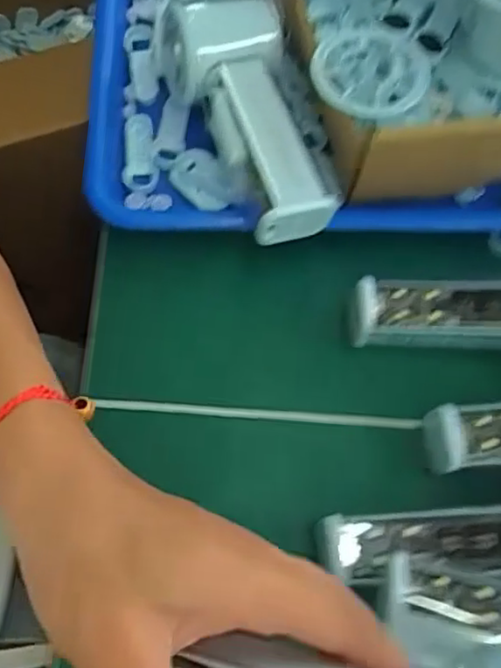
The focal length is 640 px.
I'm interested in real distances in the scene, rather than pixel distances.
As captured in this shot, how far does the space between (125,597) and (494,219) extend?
10.99 inches

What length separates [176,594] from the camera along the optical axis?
19.3 centimetres

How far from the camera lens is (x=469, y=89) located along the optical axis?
334 millimetres

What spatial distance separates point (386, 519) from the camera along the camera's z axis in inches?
11.94

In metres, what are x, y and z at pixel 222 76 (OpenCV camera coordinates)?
(-0.016, -0.142, 0.338)

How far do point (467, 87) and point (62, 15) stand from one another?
2.346 feet

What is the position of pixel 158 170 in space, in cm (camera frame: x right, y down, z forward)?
(-5.5, -9.9, 37.1)

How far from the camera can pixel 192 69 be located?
34.6 centimetres

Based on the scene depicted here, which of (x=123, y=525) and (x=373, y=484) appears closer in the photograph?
(x=123, y=525)

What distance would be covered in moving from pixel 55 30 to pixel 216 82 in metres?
0.644

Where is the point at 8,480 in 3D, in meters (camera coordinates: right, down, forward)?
(-0.080, 0.047, 0.209)

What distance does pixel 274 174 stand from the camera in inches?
12.67

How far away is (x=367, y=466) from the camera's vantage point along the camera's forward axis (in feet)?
1.148

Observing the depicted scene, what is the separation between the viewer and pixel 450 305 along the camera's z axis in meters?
0.332

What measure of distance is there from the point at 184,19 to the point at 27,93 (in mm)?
376

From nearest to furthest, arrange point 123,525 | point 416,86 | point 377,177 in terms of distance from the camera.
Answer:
1. point 123,525
2. point 416,86
3. point 377,177

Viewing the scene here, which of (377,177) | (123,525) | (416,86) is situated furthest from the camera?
(377,177)

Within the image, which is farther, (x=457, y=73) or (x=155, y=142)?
(x=155, y=142)

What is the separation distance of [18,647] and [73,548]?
213mm

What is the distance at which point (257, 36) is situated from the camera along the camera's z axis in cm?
35.2

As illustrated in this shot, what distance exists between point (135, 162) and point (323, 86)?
122 mm

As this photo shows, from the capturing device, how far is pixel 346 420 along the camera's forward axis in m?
0.351

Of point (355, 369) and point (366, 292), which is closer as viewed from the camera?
point (366, 292)
